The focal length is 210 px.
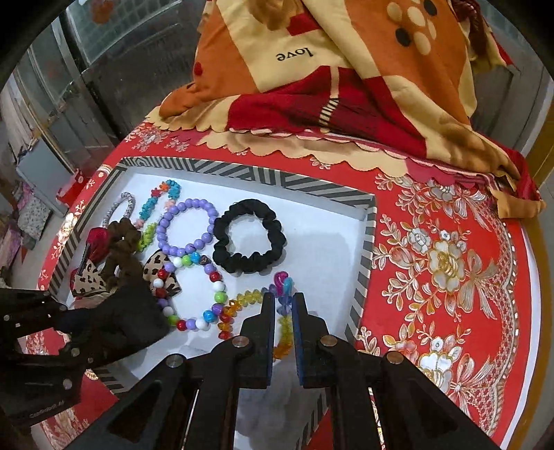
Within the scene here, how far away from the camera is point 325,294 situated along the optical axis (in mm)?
159

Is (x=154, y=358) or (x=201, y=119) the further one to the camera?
(x=201, y=119)

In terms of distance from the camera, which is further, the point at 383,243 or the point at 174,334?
the point at 383,243

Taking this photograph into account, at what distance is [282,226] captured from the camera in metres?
0.189

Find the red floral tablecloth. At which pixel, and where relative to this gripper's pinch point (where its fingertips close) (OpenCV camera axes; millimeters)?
(447, 263), offset (160, -20, 29)

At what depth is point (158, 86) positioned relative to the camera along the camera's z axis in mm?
519

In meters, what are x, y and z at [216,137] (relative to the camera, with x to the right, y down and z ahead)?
(-0.089, -0.155, 0.268)

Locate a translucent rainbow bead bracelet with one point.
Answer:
(242,301)

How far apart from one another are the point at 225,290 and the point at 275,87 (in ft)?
1.002

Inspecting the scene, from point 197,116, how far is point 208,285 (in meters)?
0.280

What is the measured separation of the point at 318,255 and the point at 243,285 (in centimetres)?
6.5

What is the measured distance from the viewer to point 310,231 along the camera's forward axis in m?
0.184

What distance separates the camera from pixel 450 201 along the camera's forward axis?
7.39 inches

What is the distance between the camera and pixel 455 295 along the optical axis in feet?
0.471

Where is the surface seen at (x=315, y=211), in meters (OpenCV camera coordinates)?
(0.033, -0.032, 0.192)

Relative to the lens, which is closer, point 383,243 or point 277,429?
point 277,429

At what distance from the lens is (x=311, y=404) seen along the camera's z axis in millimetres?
118

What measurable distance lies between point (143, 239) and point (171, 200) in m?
0.053

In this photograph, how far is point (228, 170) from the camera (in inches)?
7.57
